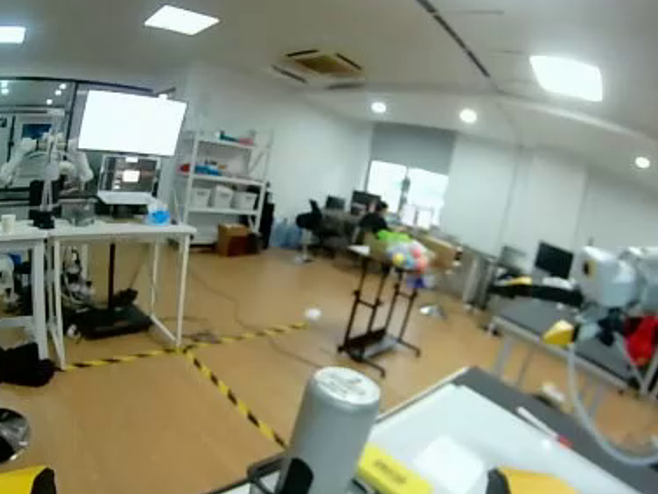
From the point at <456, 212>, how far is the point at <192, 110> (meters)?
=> 3.73 m.
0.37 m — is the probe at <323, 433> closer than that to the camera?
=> Yep.
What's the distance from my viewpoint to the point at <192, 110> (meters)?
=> 4.40 m.
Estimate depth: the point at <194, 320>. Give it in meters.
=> 2.48 m.
